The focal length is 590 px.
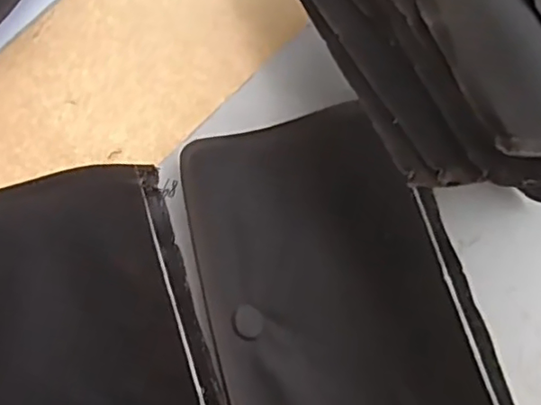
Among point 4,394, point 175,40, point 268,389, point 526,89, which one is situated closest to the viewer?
point 4,394

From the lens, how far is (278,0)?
0.422 m

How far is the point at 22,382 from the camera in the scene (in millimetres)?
236

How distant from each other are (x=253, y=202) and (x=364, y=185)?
69mm

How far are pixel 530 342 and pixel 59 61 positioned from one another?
0.347 meters

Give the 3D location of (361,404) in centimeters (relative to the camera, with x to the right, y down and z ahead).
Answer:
(4.5, 10.8, 36.1)

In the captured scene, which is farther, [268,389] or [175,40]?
[175,40]

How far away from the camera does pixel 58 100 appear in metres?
0.367

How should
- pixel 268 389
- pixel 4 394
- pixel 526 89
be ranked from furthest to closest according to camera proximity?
pixel 268 389 > pixel 526 89 > pixel 4 394

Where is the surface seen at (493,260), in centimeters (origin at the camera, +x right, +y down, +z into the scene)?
(13.7, 3.3, 42.4)

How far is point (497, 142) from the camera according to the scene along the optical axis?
1.022 feet

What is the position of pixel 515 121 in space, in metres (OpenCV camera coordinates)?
(0.113, -0.041, 0.308)

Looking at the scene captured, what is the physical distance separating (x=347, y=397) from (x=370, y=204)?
11.0 cm

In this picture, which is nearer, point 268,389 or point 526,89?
point 526,89

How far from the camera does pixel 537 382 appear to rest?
1.355ft

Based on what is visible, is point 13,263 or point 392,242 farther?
point 392,242

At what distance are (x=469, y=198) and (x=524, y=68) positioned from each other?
132mm

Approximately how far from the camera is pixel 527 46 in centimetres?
31.0

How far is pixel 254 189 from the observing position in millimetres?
376

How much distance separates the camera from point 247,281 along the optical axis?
36.3 cm

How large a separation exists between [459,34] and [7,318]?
10.01 inches

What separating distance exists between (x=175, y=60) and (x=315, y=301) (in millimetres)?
180

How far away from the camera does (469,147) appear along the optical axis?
0.322 m
